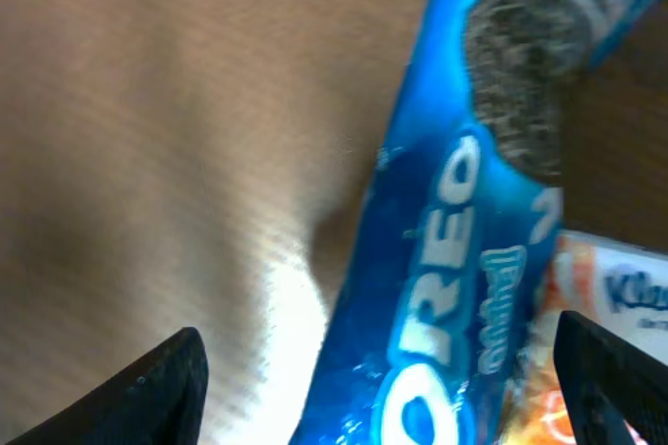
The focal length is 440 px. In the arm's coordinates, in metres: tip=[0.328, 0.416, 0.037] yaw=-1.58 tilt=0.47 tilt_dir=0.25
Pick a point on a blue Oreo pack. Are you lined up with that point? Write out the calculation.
Blue Oreo pack: pixel (467, 269)
Where the gripper would land: (375, 343)
Offset right in the image ≈ 0.022 m
Offset up in the image ≈ 0.019 m
Image right, in the arm's axes = (cos(yaw), sin(yaw)) = (cos(-1.58), sin(-1.58)) = (-0.009, -1.000)
Image up, in the arm's axes = (-sin(yaw), cos(yaw)) = (1.000, -0.009)
Move = offset right × image right + offset up × image up = 0.022 × (-0.009, -1.000) + 0.019 × (1.000, -0.009) = (0.019, -0.022) m
New position = tip + move = (0.328, 0.416) + (0.019, -0.022) = (0.347, 0.394) m
Length of the move = √(0.019² + (-0.022)²) = 0.029 m
Lined up (within 0.02 m)? 0.029 ≥ 0.02, so no
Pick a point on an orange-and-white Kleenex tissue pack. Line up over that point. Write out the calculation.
Orange-and-white Kleenex tissue pack: pixel (657, 323)
Where the gripper would land: (375, 343)
Offset right in the image ≈ 0.065 m
Offset up in the image ≈ 0.007 m
Image right, in the arm's axes = (cos(yaw), sin(yaw)) = (cos(-1.58), sin(-1.58)) = (-0.009, -1.000)
Image up, in the arm's axes = (-sin(yaw), cos(yaw)) = (1.000, -0.009)
Move = offset right × image right + offset up × image up = 0.065 × (-0.009, -1.000) + 0.007 × (1.000, -0.009) = (0.006, -0.065) m
New position = tip + move = (0.328, 0.416) + (0.006, -0.065) = (0.334, 0.351) m
Length of the move = √(0.006² + (-0.065)²) = 0.065 m
Already lined up (within 0.02 m)? 0.065 ≥ 0.02, so no
